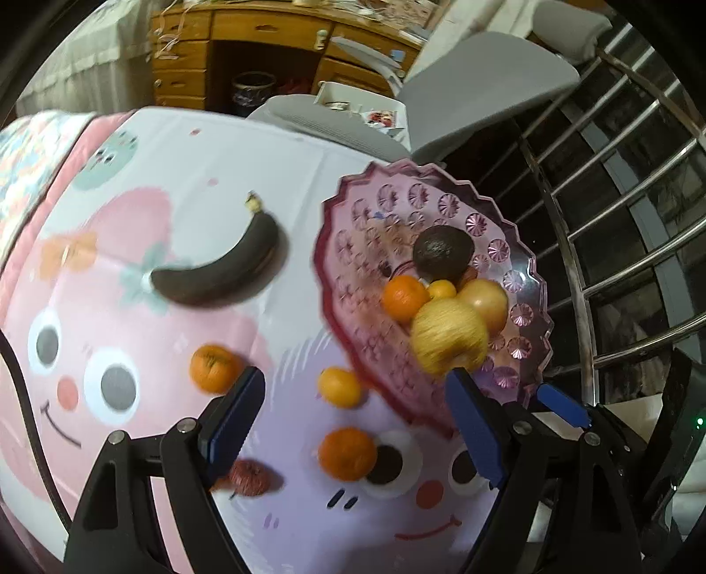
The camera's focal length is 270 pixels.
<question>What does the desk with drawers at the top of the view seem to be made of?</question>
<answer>It seems to be made of wood.</answer>
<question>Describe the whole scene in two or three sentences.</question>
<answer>Several fruits lie on a surface printed with cartoon faces, next to a scalloped bowl holding more fruit. Black gripper fingers reach in from the bottom of the view. Behind are a grey chair, a wooden desk with drawers and a metal rack.</answer>
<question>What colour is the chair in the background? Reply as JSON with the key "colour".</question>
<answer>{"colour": "grey"}</answer>
<question>How much distance separates the camera from the spot at pixel (520, 352)? I need it in inches. A rough figure will do. Return JSON.</question>
<answer>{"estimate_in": 10}</answer>
<question>How far back from the lens is the spot at pixel (340, 531)? I need it in inches. A rough figure will do. Return JSON.</question>
<answer>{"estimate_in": 7}</answer>
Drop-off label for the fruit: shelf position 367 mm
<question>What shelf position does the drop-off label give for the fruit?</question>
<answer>The label gives a shelf position of 367 mm.</answer>
